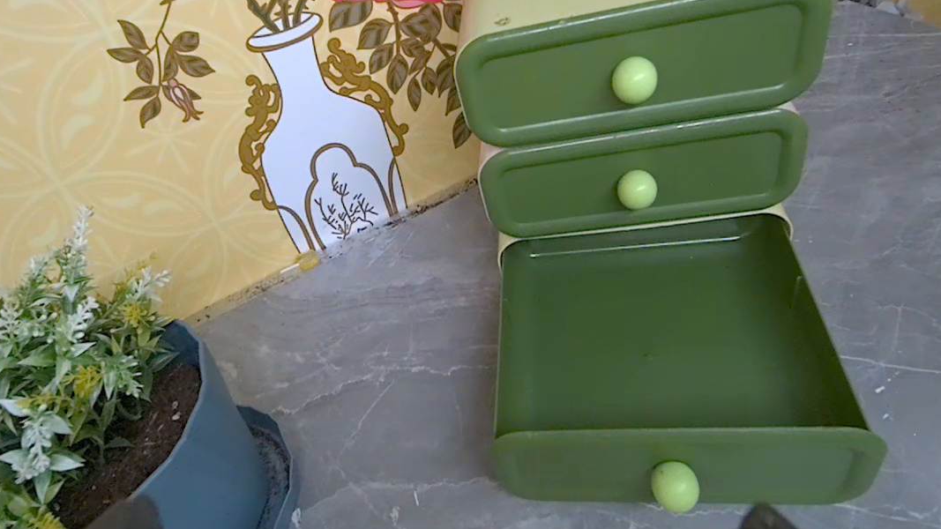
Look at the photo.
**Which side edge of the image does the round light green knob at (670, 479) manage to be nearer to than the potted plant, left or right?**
Right

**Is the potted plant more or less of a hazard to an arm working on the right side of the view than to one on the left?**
Less

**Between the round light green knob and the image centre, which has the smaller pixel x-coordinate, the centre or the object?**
The centre

